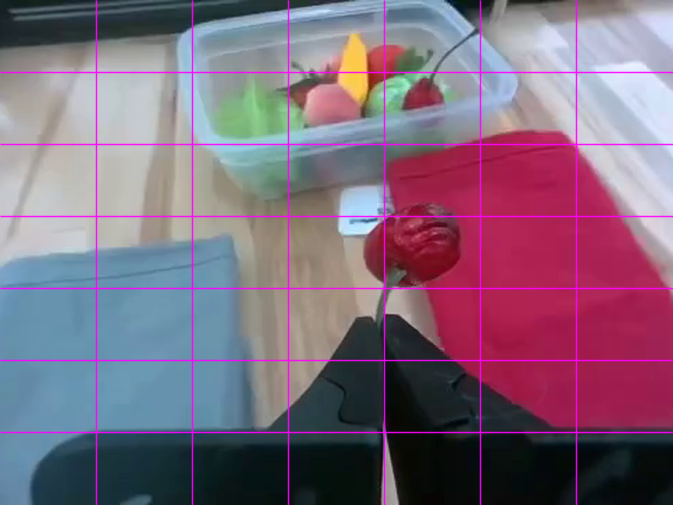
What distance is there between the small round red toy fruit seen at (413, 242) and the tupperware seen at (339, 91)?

about 151mm

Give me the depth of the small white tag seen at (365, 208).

about 253mm

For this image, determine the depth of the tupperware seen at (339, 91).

about 241mm

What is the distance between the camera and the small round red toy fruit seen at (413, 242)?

about 116mm

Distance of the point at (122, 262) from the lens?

about 213mm

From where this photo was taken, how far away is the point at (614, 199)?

about 261mm

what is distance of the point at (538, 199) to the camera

about 240mm

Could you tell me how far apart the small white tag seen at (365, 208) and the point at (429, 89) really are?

about 70mm

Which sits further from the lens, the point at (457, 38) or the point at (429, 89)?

the point at (457, 38)

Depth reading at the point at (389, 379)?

about 84mm

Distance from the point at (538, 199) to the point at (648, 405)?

about 109mm

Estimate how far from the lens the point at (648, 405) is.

about 181mm

